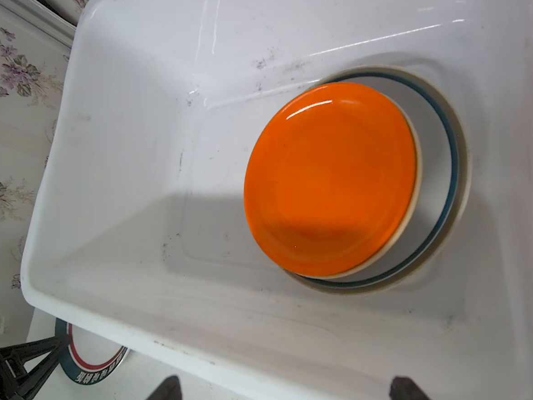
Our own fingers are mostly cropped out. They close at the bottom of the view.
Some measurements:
**Find: distance between gripper tips and the orange plate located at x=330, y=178. Tell me briefly.**
18.5 cm, roughly.

